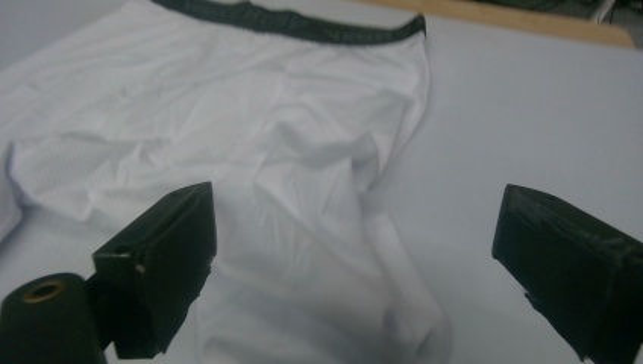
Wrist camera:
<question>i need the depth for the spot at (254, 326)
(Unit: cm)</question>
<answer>16.6 cm</answer>
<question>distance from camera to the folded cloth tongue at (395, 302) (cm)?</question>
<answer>17.3 cm</answer>
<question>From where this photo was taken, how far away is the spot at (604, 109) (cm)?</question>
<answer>26.5 cm</answer>
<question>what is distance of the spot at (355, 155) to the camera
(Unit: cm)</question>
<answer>23.2 cm</answer>
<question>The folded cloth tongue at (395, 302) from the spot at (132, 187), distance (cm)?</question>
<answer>18.0 cm</answer>
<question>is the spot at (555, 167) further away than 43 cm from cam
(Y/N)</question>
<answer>N</answer>
